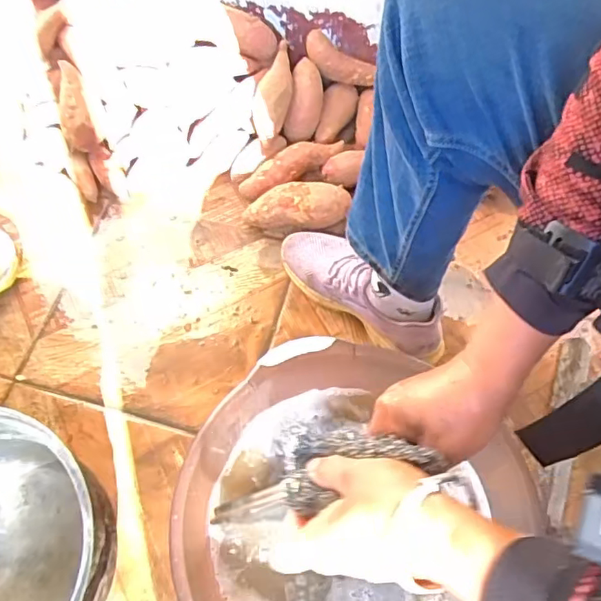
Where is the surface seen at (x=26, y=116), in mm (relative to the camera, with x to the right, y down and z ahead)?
(-418, -280, 839)

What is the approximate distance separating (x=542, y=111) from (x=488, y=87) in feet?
0.13

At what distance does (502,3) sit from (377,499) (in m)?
0.32

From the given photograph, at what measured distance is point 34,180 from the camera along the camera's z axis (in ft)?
2.73

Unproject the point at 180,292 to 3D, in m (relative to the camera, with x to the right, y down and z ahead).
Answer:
(-0.167, -0.011, 0.763)

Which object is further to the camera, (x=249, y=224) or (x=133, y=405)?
(x=249, y=224)

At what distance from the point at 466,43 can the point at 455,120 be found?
0.05m

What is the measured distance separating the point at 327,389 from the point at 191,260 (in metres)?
0.29

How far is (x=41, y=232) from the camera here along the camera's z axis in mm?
815

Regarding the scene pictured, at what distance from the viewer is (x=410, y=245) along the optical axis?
1.796 ft

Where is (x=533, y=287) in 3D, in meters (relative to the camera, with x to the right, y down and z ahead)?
(0.139, -0.008, 0.328)

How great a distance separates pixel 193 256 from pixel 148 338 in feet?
0.45

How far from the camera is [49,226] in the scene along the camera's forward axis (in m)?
0.82

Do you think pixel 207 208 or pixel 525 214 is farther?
pixel 207 208

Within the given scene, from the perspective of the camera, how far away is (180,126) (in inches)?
33.95

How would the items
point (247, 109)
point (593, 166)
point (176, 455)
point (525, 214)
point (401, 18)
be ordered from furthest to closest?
point (247, 109) → point (176, 455) → point (401, 18) → point (525, 214) → point (593, 166)

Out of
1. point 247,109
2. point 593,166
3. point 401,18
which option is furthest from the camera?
point 247,109

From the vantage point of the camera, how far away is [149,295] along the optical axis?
761 mm

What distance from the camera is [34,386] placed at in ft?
2.34

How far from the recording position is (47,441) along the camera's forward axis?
0.54m

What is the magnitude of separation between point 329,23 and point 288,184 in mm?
265

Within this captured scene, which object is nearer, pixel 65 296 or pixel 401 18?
pixel 401 18

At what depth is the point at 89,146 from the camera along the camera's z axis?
82.3 cm
